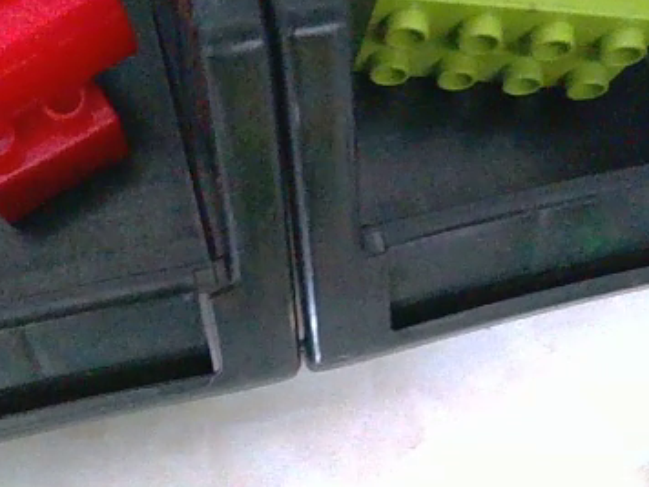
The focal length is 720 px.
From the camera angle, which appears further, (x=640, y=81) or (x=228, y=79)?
(x=640, y=81)

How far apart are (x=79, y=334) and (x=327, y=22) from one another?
0.204 ft

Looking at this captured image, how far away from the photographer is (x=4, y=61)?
130mm

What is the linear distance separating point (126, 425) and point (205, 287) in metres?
0.053

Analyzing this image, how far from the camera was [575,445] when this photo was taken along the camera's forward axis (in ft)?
0.535

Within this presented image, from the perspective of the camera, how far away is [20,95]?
136 millimetres

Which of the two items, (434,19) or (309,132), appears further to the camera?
(434,19)

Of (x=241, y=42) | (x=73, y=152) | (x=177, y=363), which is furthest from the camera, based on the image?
(x=73, y=152)

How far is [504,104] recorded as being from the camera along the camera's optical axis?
18.3 cm

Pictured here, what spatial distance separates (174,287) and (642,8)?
0.372ft

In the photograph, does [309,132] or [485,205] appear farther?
[485,205]

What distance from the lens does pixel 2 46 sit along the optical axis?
12.9cm

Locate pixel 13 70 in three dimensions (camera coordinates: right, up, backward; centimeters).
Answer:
(-5.7, 3.2, -13.2)

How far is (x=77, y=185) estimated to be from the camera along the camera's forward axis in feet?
0.535

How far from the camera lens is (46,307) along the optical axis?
0.368ft

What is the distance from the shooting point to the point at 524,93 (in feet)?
0.581

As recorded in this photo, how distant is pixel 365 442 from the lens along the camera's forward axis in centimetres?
15.7

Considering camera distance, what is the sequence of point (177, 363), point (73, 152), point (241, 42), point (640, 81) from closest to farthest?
point (241, 42), point (177, 363), point (73, 152), point (640, 81)

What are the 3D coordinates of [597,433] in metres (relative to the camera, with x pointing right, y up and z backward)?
(0.063, -0.044, -0.165)

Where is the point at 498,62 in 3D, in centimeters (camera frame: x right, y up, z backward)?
(4.0, 4.1, -17.0)

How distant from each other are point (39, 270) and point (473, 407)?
10.2cm
